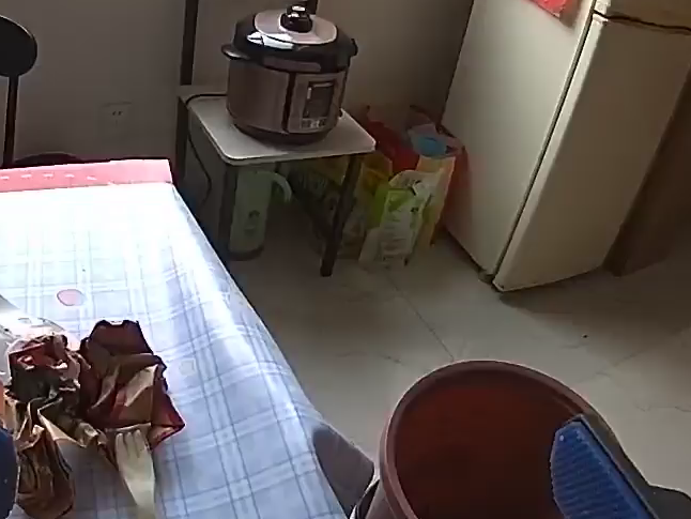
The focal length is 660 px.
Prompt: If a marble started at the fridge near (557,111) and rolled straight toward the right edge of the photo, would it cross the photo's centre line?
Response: No

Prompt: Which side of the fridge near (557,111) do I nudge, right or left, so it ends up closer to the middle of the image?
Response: Right

